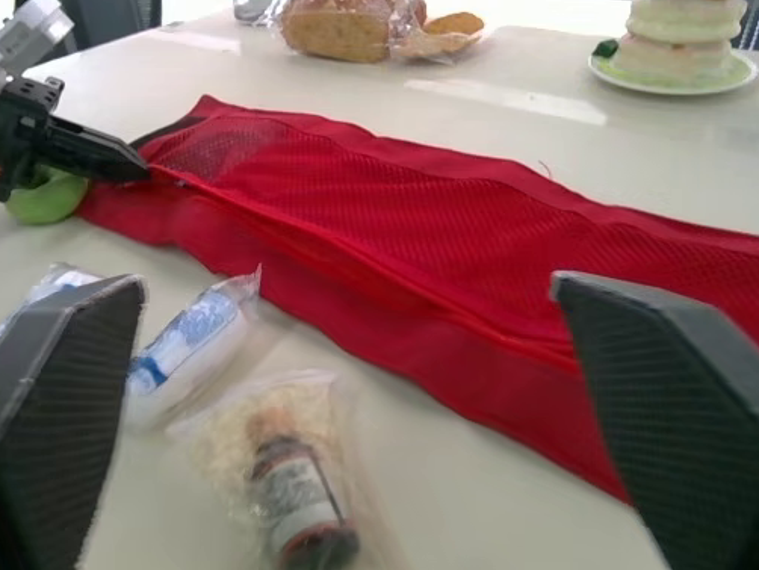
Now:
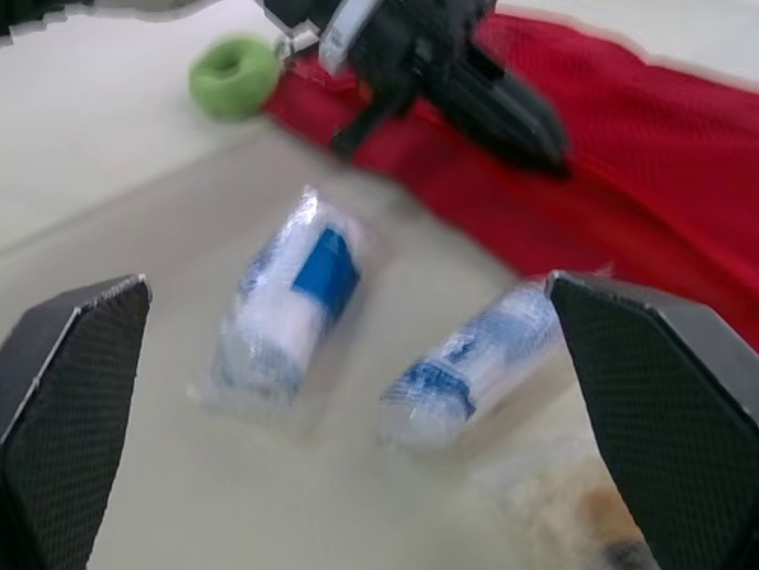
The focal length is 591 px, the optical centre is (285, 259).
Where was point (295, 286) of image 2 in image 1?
hidden
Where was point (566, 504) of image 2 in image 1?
[233, 432]
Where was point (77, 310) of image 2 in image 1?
on the gripper
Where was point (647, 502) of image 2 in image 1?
on the gripper
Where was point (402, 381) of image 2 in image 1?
hidden
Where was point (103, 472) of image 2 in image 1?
on the gripper
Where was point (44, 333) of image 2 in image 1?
on the gripper
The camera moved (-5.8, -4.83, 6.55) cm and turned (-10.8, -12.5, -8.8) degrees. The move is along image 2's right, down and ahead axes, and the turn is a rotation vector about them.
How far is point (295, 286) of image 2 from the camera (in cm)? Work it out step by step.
In image 1: hidden, so can't triangulate
Depth ≈ 21.6 cm
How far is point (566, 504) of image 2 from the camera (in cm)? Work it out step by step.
In image 1: (233, 432)
Lens distortion: small
Corrected for the turn = (233, 432) rotated by (10.8, 12.5, 8.8) degrees = (345, 316)
Parallax in x = 345 - 566 = -221 px
Pixels from centre = 345 - 285 = 60 px
Depth = (focal length · move right - pixels from centre · move ahead) / parallax = (591 · (-5.8) - 60 · 6.55) / (-221) = (-3427.8 - 393) / (-221) = -3820.8 / (-221) = 17.3 cm
